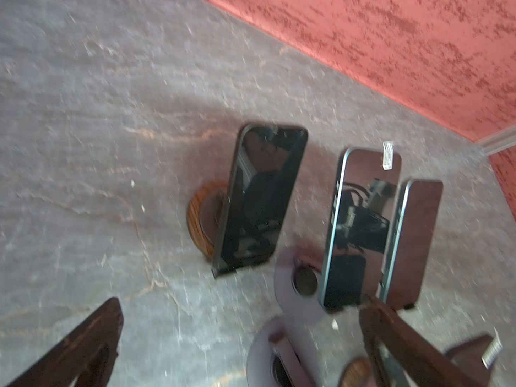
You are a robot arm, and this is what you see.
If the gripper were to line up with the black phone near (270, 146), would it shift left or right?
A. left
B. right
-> B. right
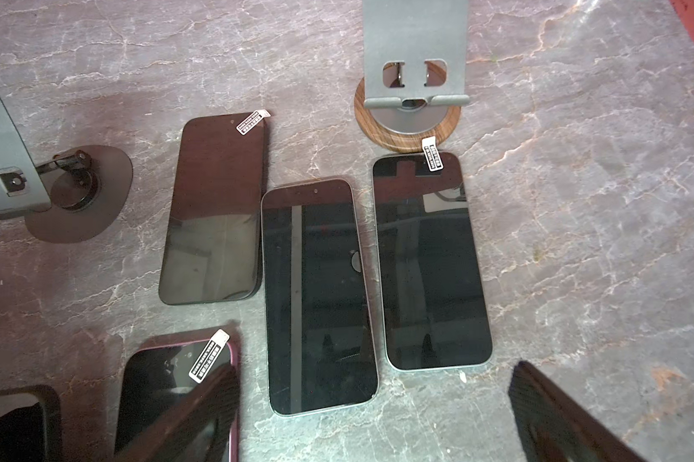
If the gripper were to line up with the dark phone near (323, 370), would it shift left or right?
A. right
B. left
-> B. left
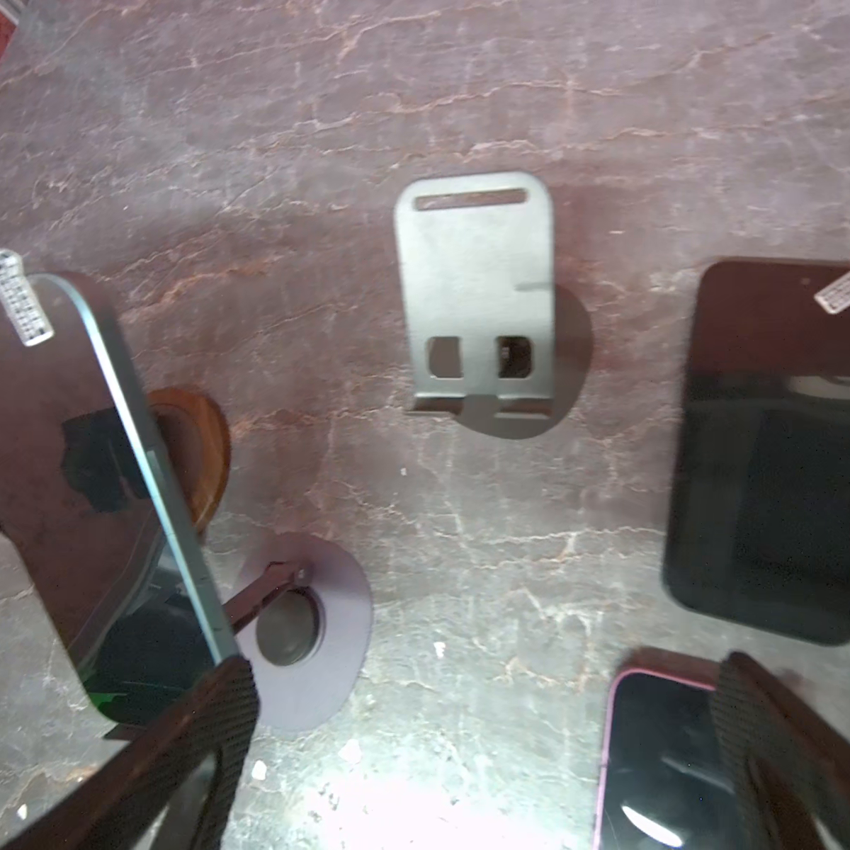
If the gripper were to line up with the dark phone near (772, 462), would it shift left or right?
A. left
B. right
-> B. right
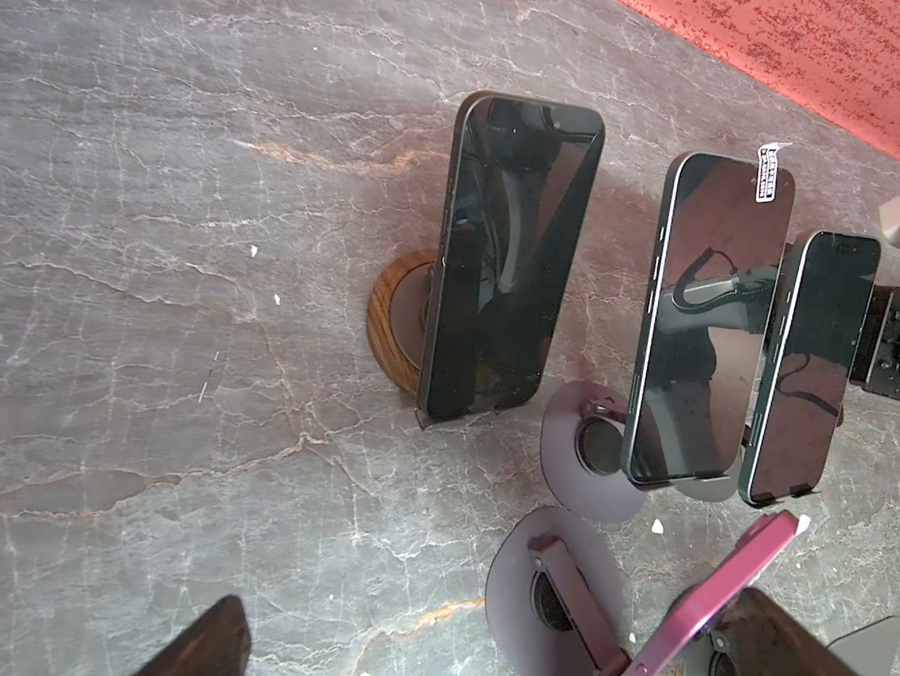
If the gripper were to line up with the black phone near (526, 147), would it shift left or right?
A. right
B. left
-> A. right
